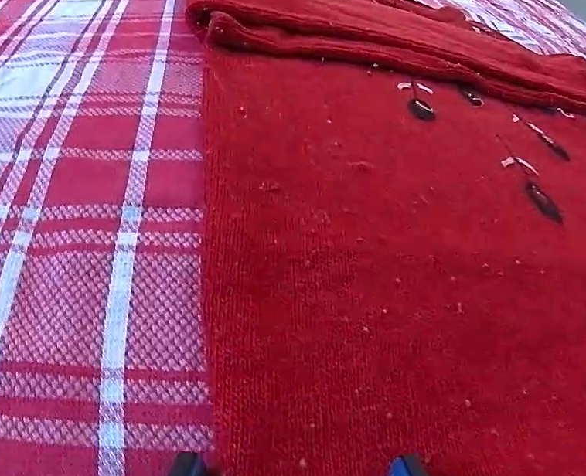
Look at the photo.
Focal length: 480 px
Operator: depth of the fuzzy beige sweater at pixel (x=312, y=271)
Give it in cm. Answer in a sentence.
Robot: I can't answer that: there isn't a fuzzy beige sweater in the photo.
Operator: Point to a red knit sweater, then give the depth in cm.
Robot: (x=444, y=290), 16.2 centimeters
